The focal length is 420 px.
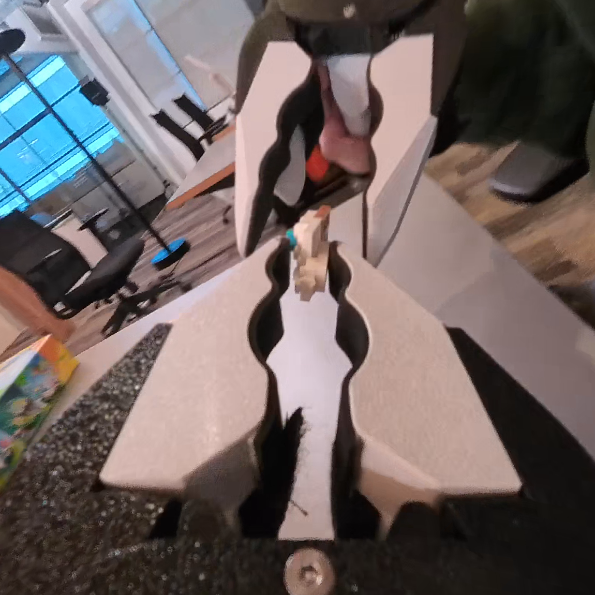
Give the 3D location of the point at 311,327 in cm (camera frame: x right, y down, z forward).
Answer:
(1.3, 2.6, 36.5)

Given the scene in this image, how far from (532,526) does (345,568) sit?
0.092ft

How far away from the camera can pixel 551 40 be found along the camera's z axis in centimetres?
24.1

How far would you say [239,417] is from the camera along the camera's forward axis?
0.07m

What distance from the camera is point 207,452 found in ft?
0.22

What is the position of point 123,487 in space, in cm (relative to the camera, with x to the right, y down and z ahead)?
(-2.6, 2.9, 6.4)

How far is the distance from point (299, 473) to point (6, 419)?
0.42m

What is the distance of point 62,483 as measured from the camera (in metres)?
0.07

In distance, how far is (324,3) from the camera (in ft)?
0.60

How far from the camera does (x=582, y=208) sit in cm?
133.5

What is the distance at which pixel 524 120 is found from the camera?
274mm

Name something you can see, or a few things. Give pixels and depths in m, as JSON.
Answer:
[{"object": "small brick assembly", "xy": [311, 262], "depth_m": 0.129}]

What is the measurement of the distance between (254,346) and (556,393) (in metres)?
0.18

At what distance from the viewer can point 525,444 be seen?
0.07 metres
